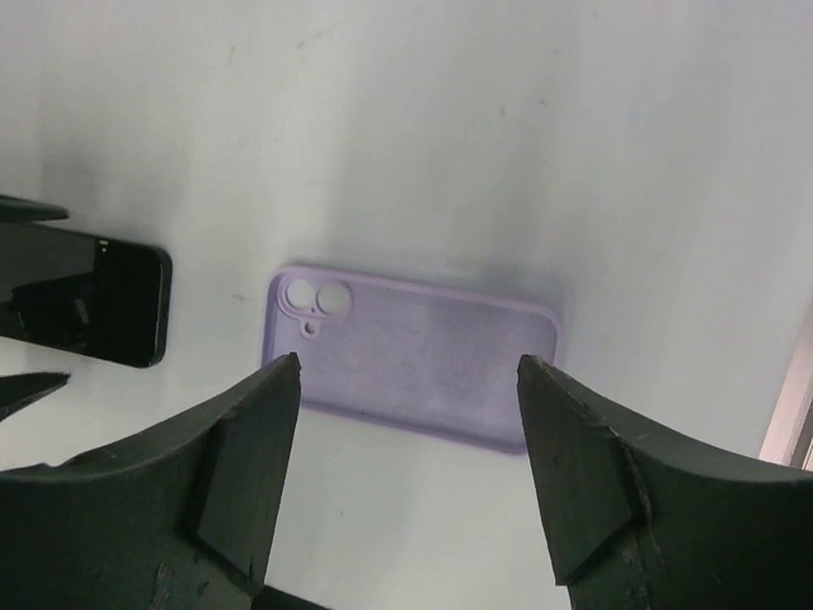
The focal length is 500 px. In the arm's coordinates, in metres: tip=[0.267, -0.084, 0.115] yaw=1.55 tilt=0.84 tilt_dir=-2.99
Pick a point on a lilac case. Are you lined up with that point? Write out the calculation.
Lilac case: pixel (413, 356)
Where the gripper would land, going straight down: (449, 329)
Error right in the picture ≈ -0.019 m
Error up in the picture ≈ -0.013 m
Picture right, in the arm's axes = (cos(yaw), sin(yaw)) = (cos(1.55), sin(1.55)) = (0.021, 1.000)
Picture up, in the arm's axes = (-sin(yaw), cos(yaw)) = (-1.000, 0.021)
Move = error right × picture right + error up × picture up = -0.019 × (0.021, 1.000) + (-0.013) × (-1.000, 0.021) = (0.013, -0.019) m
New position = tip + move = (0.267, -0.084) + (0.013, -0.019) = (0.280, -0.103) m
Distance to move = √(0.013² + (-0.019)²) = 0.023 m
Lined up (within 0.02 m)? 0.023 ≥ 0.02, so no
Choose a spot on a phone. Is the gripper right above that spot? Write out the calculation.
Phone: pixel (89, 295)
Where the gripper would land, going straight down: (449, 329)
Error right in the picture ≈ -0.210 m
Error up in the picture ≈ 0.017 m
Picture right, in the arm's axes = (cos(yaw), sin(yaw)) = (cos(1.55), sin(1.55)) = (0.021, 1.000)
Picture up, in the arm's axes = (-sin(yaw), cos(yaw)) = (-1.000, 0.021)
Move = error right × picture right + error up × picture up = -0.210 × (0.021, 1.000) + 0.017 × (-1.000, 0.021) = (-0.021, -0.210) m
New position = tip + move = (0.267, -0.084) + (-0.021, -0.210) = (0.246, -0.294) m
Distance to move = √((-0.021)² + (-0.210)²) = 0.211 m
Lined up (within 0.02 m)? 0.211 ≥ 0.02, so no
